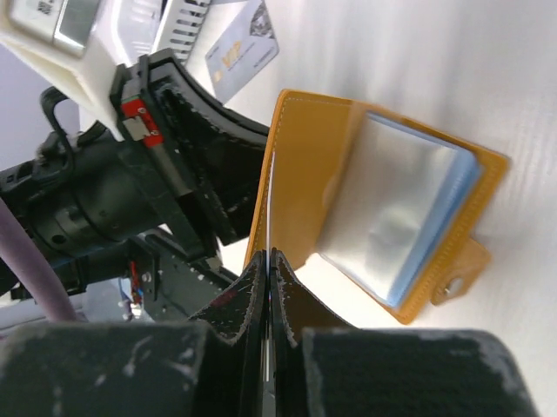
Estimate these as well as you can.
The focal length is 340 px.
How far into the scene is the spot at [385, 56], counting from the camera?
around 19.0cm
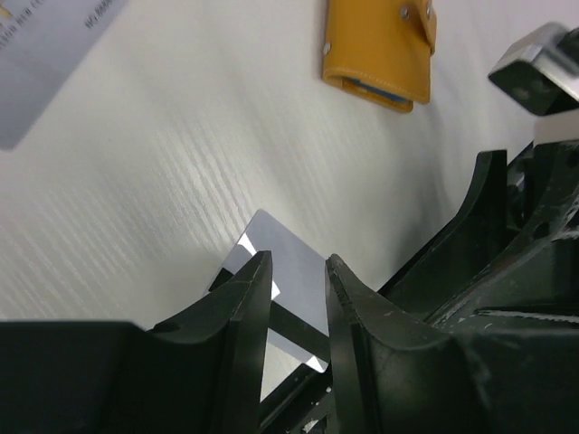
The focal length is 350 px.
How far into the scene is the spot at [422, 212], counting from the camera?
around 24.8cm
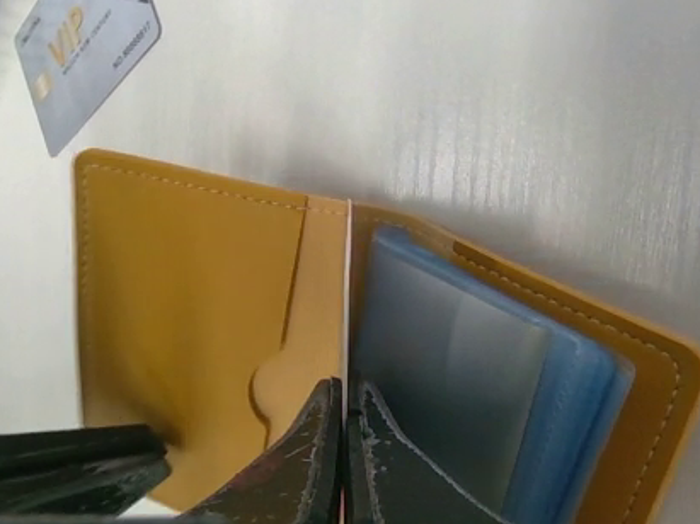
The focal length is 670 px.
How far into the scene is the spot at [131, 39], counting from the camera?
around 22.3cm
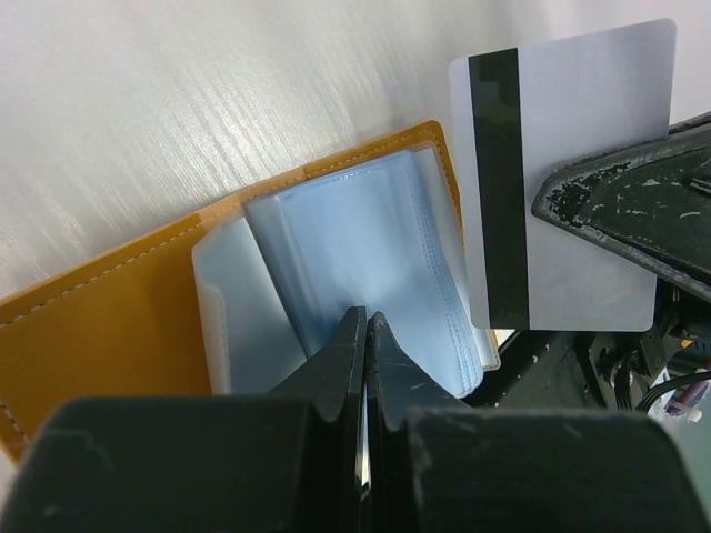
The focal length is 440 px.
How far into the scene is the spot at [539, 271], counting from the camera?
around 13.2cm
